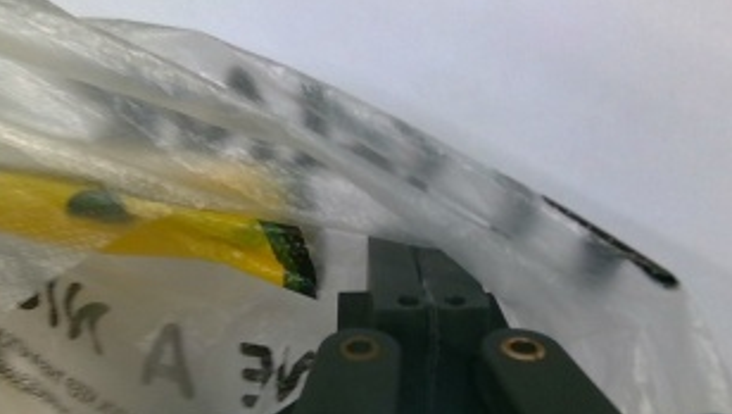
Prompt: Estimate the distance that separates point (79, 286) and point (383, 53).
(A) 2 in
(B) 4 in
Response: B

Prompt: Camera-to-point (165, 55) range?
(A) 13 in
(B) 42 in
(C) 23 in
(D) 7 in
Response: D

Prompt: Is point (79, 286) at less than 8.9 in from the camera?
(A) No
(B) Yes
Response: B

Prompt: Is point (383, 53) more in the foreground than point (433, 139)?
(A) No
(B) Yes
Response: A

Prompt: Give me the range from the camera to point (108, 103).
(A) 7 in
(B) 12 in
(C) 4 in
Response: A

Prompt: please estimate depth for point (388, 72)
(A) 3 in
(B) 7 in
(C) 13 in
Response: B

